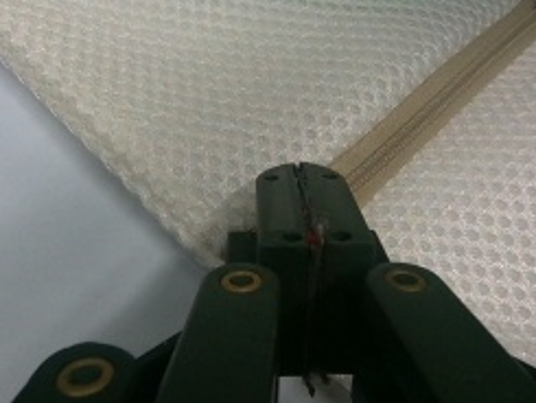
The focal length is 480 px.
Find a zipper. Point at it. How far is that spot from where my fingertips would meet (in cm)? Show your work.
Where the fingertips would meet: pixel (292, 222), depth ≈ 11.4 cm
Zipper: pixel (373, 160), depth ≈ 11.0 cm
Forward = object depth - fingertip depth = 11.0 - 11.4 = -0.4 cm
Right of the fingertips ≈ 1.9 cm
Down from the fingertips ≈ -1.4 cm
Straight-line distance = sqrt(forward^2 + right^2 + down^2) = sqrt((-0.4)^2 + 1.9^2 + (-1.4)^2) = 2.4 cm
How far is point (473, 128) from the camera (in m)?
0.134
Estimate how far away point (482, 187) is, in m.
0.109
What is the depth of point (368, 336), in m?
0.071
